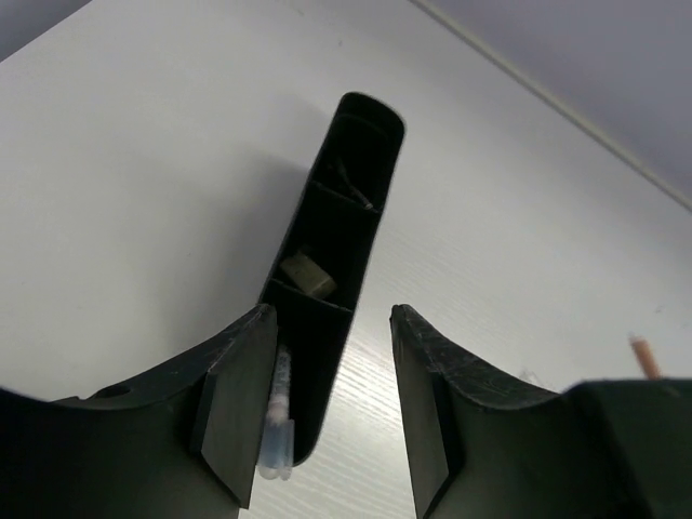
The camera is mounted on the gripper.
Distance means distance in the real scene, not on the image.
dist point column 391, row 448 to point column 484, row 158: 31.5 cm
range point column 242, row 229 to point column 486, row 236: 23.7 cm
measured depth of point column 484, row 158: 46.0 cm
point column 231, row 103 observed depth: 36.8 cm
